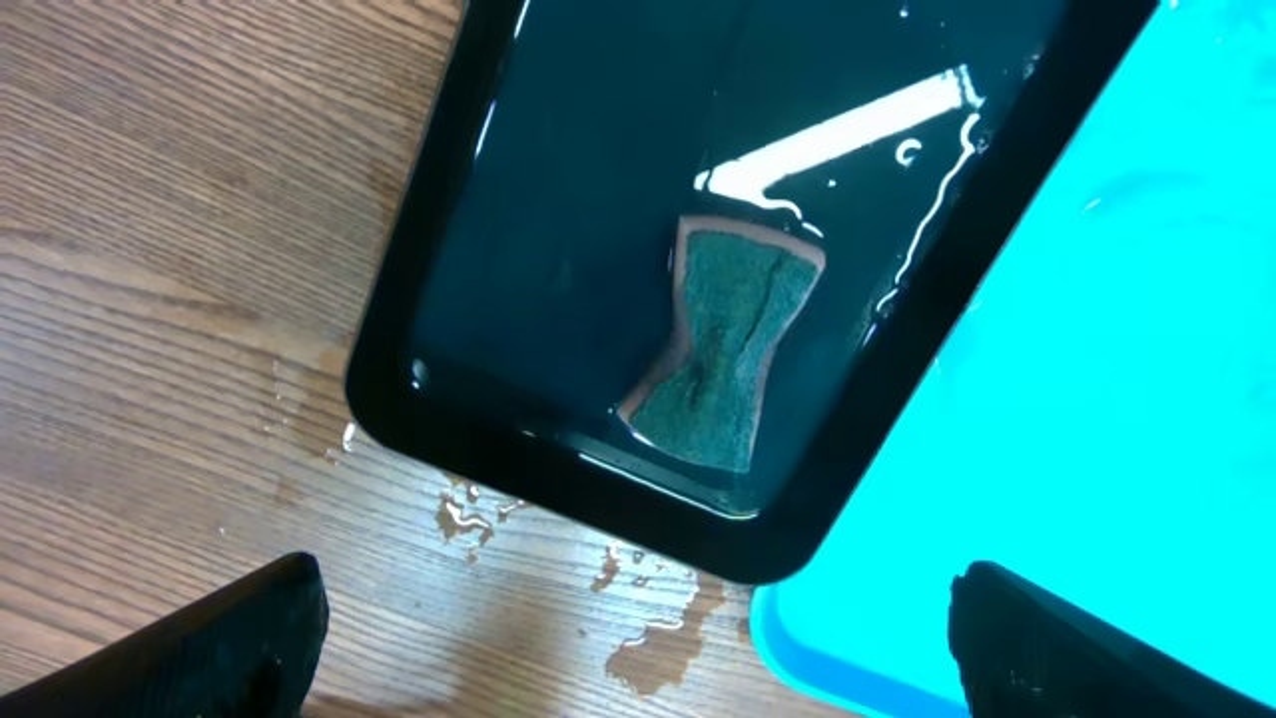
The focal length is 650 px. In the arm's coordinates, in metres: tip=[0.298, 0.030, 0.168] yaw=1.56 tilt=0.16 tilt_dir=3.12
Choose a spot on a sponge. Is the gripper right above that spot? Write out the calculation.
Sponge: pixel (728, 344)
Where the gripper would land: (639, 322)
Offset right in the picture ≈ 0.033 m
Offset up in the picture ≈ -0.003 m
Picture right, in the arm's axes = (cos(yaw), sin(yaw)) = (cos(1.56), sin(1.56)) = (0.011, 1.000)
Picture up, in the arm's axes = (-sin(yaw), cos(yaw)) = (-1.000, 0.011)
Move = offset right · picture right + offset up · picture up = 0.033 · (0.011, 1.000) + (-0.003) · (-1.000, 0.011) = (0.003, 0.033) m
Goal = tip + move = (0.298, 0.030) + (0.003, 0.033) = (0.301, 0.063) m
Distance to move = √(0.003² + 0.033²) = 0.033 m
Lined up (within 0.02 m)? 0.033 ≥ 0.02, so no
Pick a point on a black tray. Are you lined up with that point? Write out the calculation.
Black tray: pixel (499, 238)
Where the gripper would land: (639, 322)
Offset right in the picture ≈ -0.053 m
Offset up in the picture ≈ 0.032 m
Picture right, in the arm's axes = (cos(yaw), sin(yaw)) = (cos(1.56), sin(1.56)) = (0.011, 1.000)
Picture up, in the arm's axes = (-sin(yaw), cos(yaw)) = (-1.000, 0.011)
Move = offset right · picture right + offset up · picture up = -0.053 · (0.011, 1.000) + 0.032 · (-1.000, 0.011) = (-0.033, -0.053) m
Goal = tip + move = (0.298, 0.030) + (-0.033, -0.053) = (0.265, -0.023) m
Distance to move = √((-0.033)² + (-0.053)²) = 0.062 m
Lined up (within 0.02 m)? 0.062 ≥ 0.02, so no
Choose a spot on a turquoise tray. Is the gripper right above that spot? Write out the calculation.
Turquoise tray: pixel (1137, 359)
Where the gripper would land: (639, 322)
Offset right in the picture ≈ 0.203 m
Offset up in the picture ≈ -0.015 m
Picture right, in the arm's axes = (cos(yaw), sin(yaw)) = (cos(1.56), sin(1.56)) = (0.011, 1.000)
Picture up, in the arm's axes = (-sin(yaw), cos(yaw)) = (-1.000, 0.011)
Move = offset right · picture right + offset up · picture up = 0.203 · (0.011, 1.000) + (-0.015) · (-1.000, 0.011) = (0.017, 0.203) m
Goal = tip + move = (0.298, 0.030) + (0.017, 0.203) = (0.315, 0.233) m
Distance to move = √(0.017² + 0.203²) = 0.204 m
Lined up (within 0.02 m)? 0.204 ≥ 0.02, so no
